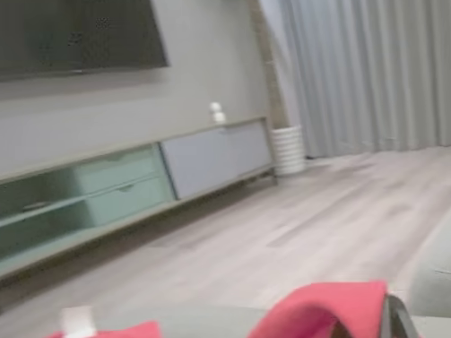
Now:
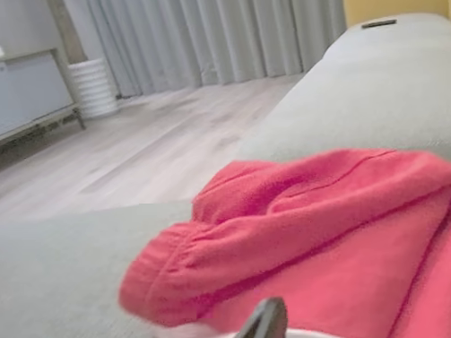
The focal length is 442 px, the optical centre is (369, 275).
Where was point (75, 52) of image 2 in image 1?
[280, 119]
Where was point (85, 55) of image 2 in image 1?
[288, 122]
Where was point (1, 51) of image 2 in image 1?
[223, 117]
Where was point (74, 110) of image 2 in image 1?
[271, 168]
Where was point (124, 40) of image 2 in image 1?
[319, 110]
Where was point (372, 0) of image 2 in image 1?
out of view
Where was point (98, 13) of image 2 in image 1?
[302, 86]
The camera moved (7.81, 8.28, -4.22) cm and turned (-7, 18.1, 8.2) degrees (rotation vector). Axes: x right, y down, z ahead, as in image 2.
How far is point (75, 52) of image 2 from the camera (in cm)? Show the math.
In image 1: (280, 119)
Lens distortion: too large to triangulate
Depth by eye ≈ 299.3 cm
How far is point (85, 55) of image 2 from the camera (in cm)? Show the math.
In image 1: (288, 122)
Lens distortion: too large to triangulate
Depth by eye ≈ 311.2 cm
